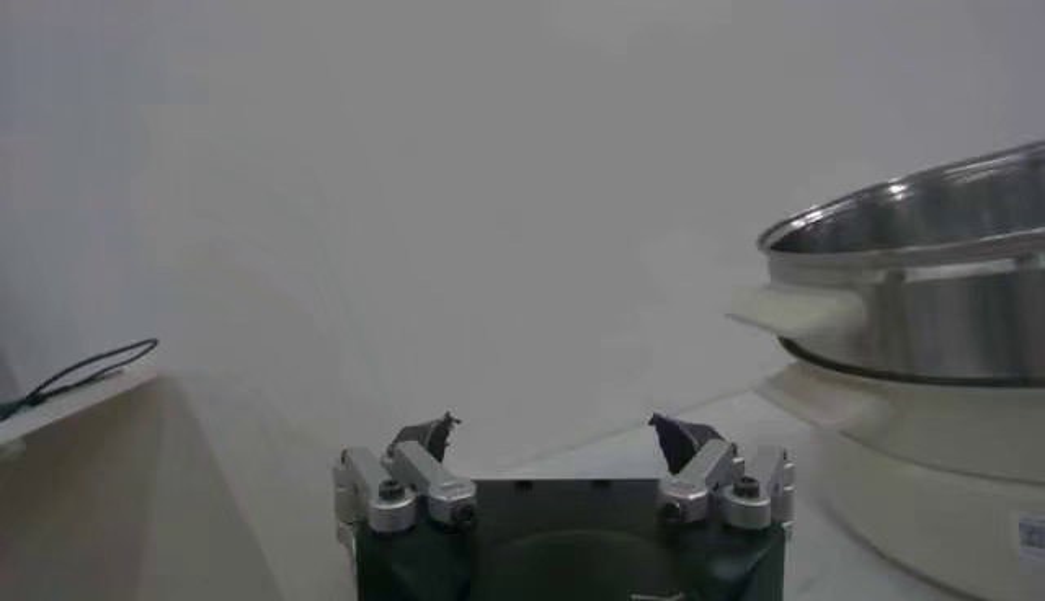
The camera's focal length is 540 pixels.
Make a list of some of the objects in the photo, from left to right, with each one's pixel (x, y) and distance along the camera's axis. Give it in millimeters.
- black cable: [46, 391]; 678 mm
- white electric steamer pot: [911, 309]; 278 mm
- stainless steel steamer basket: [934, 275]; 265 mm

